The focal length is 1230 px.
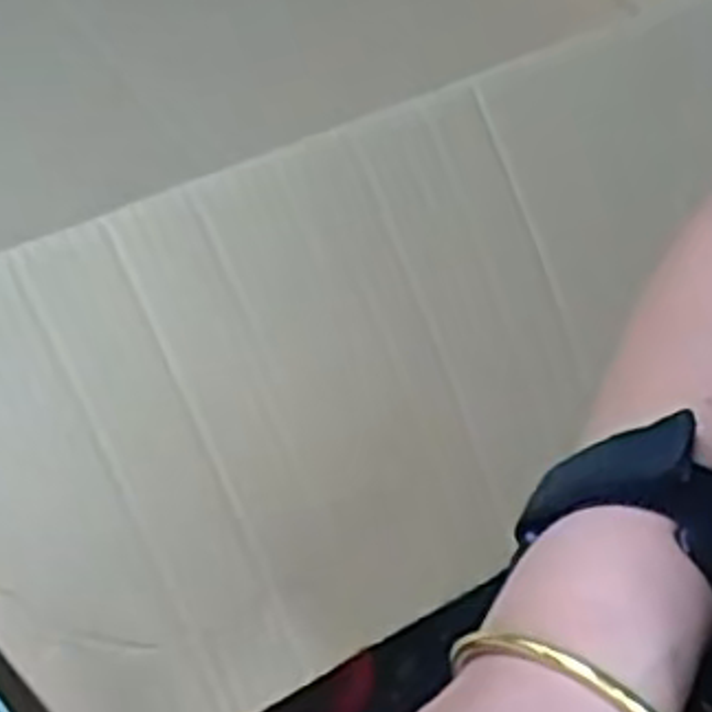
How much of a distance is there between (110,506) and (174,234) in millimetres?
112

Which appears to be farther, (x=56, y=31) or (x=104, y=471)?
(x=56, y=31)

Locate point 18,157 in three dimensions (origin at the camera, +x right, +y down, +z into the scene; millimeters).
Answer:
(-234, -135, 885)

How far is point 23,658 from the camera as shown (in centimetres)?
46.1

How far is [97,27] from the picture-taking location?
2.671ft

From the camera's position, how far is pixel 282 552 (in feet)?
1.663

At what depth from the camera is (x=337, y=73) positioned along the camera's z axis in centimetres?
88.1

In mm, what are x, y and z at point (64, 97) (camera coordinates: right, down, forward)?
(-192, -167, 849)

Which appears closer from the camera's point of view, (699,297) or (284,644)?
(699,297)

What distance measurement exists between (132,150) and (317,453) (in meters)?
0.430

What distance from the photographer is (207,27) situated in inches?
32.61

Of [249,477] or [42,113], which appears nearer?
[249,477]

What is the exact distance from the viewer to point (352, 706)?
51.8 cm

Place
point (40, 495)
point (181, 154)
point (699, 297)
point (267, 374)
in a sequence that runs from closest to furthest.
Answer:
point (699, 297) < point (40, 495) < point (267, 374) < point (181, 154)

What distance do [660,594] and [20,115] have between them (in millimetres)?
695

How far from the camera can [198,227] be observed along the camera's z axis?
509 mm

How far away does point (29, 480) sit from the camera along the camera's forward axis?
46.8 cm

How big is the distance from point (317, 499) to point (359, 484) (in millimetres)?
21

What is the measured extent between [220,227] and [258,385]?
65 mm

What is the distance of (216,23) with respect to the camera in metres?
0.826

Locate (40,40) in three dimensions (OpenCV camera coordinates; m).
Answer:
(-0.198, -0.195, 0.814)

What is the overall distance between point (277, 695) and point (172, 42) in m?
0.478

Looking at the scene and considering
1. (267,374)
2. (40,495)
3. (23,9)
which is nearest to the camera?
(40,495)
